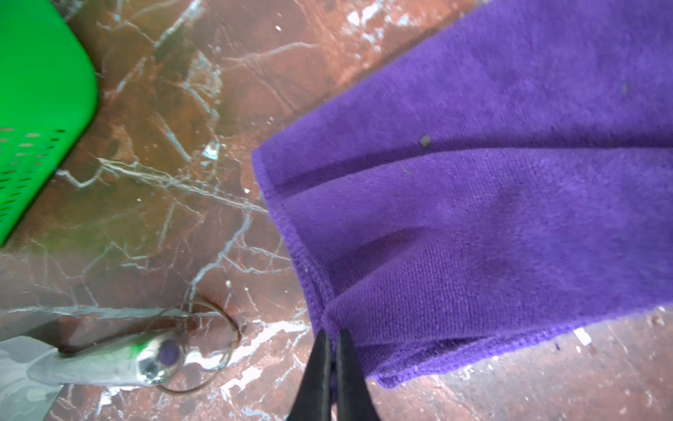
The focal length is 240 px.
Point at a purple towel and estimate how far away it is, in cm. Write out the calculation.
Position in the image: (468, 195)
Edges: (446, 29), (542, 340)
Size in the image = sqrt((542 - 446)^2 + (340 - 29)^2) = 325 px
Physical size ≈ 14.1 cm
Depth = focal length * physical size / size in the image = 240 * 14.1 / 325 = 10.4 cm
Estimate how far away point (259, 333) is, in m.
0.152
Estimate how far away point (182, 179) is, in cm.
15.4
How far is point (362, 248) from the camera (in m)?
0.122
